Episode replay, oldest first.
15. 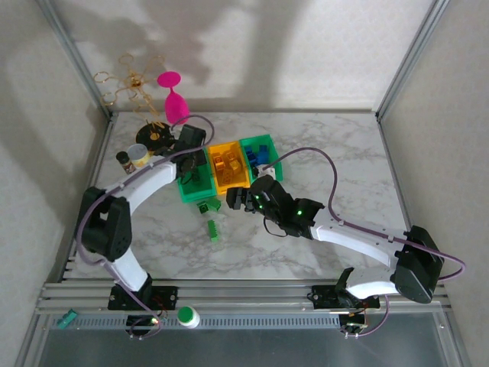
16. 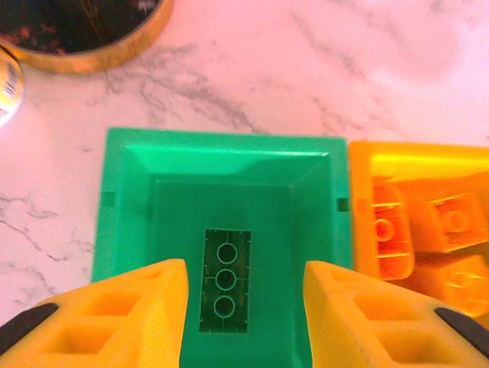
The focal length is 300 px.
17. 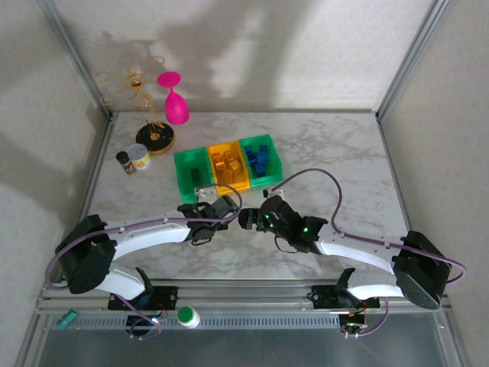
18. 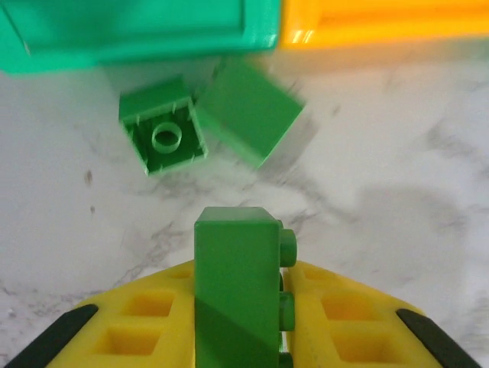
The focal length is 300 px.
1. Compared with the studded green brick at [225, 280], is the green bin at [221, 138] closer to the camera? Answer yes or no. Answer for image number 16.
Yes
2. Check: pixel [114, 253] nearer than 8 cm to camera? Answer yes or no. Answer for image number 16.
No
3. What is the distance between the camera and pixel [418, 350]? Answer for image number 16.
~5.9 cm
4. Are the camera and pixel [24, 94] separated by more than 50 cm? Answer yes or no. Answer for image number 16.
No
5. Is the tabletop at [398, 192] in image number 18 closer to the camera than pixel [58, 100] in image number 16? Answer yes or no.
Yes
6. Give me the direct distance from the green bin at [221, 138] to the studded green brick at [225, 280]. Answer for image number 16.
~9.1 cm
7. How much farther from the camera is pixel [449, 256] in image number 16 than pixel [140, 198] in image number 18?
3.9 cm
